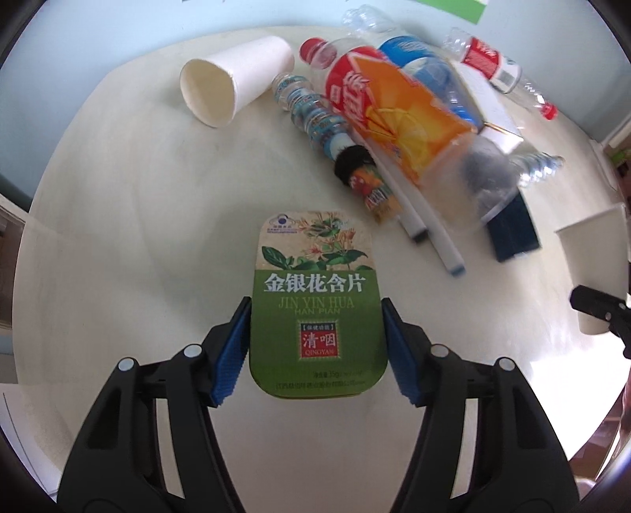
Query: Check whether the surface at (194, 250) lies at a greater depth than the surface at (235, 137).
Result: Nope.
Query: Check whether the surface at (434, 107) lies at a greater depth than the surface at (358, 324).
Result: Yep.
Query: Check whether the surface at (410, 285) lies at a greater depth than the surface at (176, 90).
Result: Nope.
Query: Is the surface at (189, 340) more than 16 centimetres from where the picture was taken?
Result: Nope.
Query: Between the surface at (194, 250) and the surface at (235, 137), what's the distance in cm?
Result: Roughly 9.4 centimetres.
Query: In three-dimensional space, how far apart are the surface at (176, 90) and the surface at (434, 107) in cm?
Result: About 25.6 centimetres.
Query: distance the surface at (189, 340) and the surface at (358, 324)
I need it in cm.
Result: Roughly 10.0 centimetres in a straight line.
